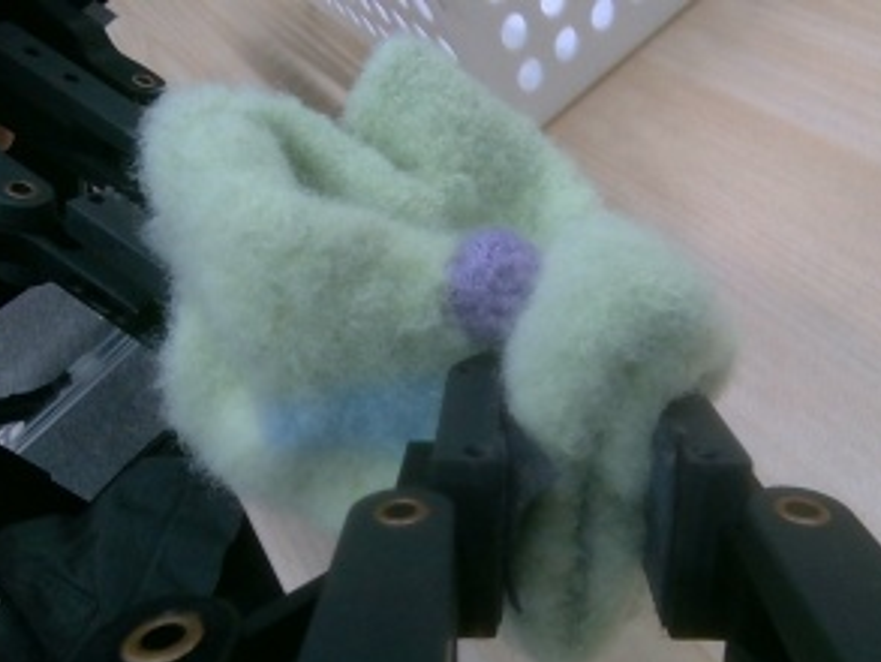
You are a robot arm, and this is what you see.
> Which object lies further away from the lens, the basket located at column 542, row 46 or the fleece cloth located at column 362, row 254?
the basket
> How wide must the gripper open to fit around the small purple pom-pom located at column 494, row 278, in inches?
0.4 inches
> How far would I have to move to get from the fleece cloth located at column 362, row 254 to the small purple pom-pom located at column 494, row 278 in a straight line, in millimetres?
17 millimetres
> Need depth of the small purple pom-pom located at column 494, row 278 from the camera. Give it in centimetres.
8.4 centimetres
